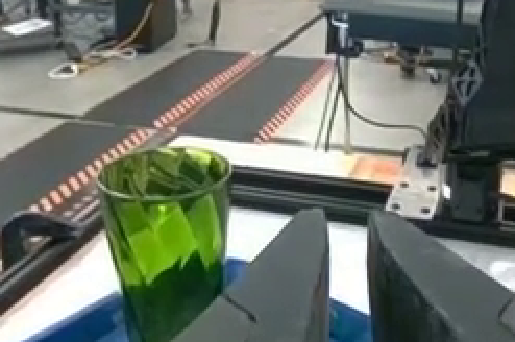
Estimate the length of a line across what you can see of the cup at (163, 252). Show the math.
Physical size ≈ 7.8 cm
Edge pixels: (113, 262), (224, 241)
Apparent size = sqrt((224 - 113)^2 + (262 - 241)^2) = 113 px
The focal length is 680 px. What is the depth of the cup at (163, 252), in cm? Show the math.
Distance = focal length * physical size / apparent size = 680 * 7.8 / 113 = 46.9 cm
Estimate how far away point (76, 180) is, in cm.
280.9
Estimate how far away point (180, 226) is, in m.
0.461
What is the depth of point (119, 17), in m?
4.755
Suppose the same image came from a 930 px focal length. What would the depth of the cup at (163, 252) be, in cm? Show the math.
Distance = focal length * physical size / apparent size = 930 * 7.8 / 113 = 64.2 cm
